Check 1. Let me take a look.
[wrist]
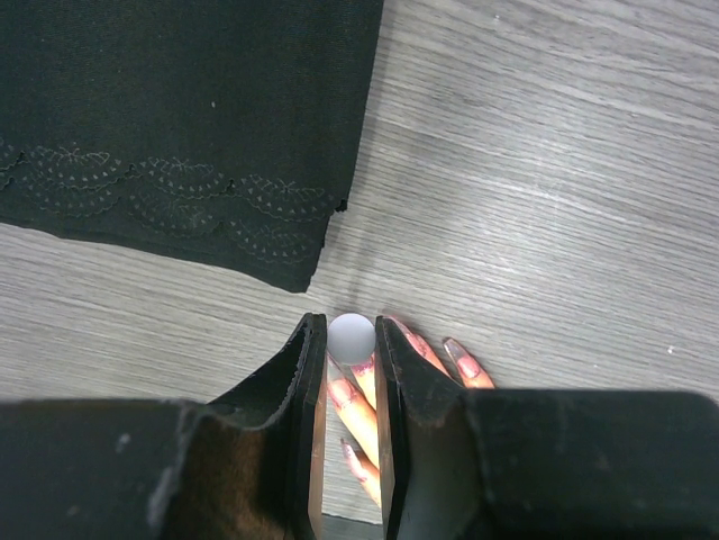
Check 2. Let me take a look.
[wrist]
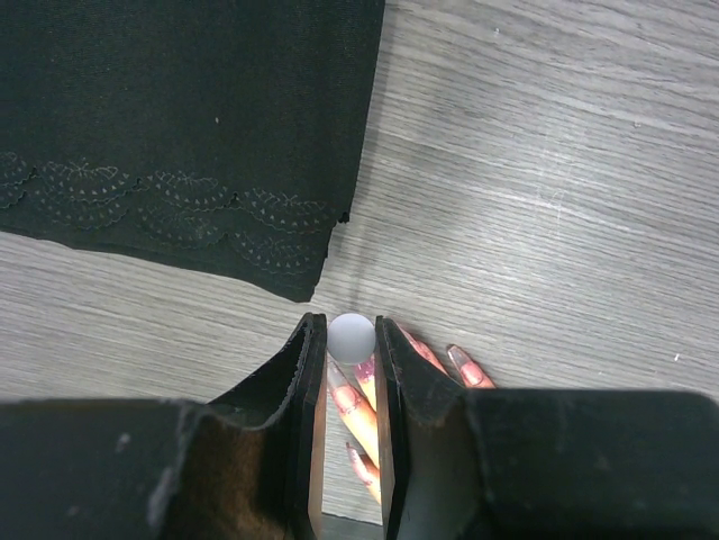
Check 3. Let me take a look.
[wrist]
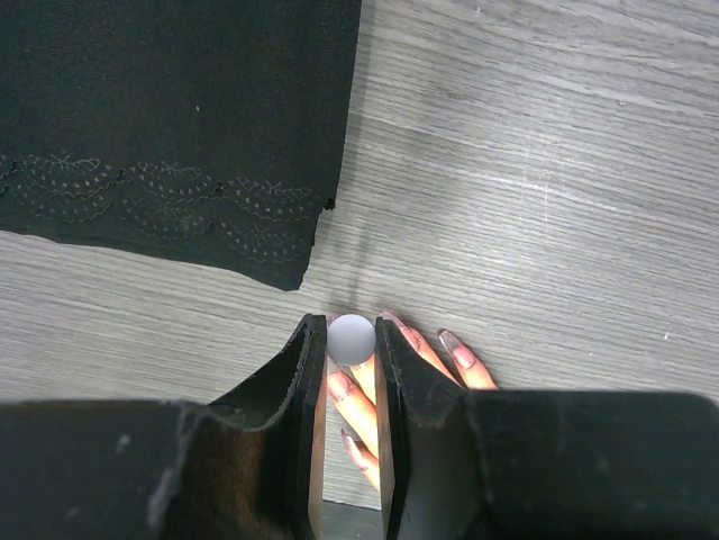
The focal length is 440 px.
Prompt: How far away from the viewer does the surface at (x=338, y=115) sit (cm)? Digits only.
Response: 14.0

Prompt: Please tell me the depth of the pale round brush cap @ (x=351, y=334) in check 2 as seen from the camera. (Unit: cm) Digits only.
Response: 14.6

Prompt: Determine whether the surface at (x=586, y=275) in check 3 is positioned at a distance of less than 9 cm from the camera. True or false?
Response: false

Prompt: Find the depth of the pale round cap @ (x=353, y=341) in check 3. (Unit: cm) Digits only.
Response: 14.9

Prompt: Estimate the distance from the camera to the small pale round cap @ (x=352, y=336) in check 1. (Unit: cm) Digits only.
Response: 13.7

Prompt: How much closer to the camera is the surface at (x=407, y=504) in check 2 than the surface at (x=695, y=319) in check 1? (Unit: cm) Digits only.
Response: 12.1

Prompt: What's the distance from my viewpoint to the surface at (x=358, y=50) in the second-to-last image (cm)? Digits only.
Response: 13.0

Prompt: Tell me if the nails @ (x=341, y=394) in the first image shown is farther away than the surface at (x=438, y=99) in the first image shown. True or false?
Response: true

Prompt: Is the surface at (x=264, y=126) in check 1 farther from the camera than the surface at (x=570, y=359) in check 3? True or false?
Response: false

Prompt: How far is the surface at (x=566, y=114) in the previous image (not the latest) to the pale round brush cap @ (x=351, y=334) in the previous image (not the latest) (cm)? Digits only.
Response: 10.3

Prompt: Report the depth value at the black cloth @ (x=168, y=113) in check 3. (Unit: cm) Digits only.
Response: 14.2

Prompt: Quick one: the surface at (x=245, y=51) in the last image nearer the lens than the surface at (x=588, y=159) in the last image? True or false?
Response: true

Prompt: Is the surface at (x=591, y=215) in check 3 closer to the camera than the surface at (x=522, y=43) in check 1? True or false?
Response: false

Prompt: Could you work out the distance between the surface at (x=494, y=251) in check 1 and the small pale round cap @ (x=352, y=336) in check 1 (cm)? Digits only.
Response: 7.3

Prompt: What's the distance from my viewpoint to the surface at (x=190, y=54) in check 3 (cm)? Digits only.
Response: 13.3

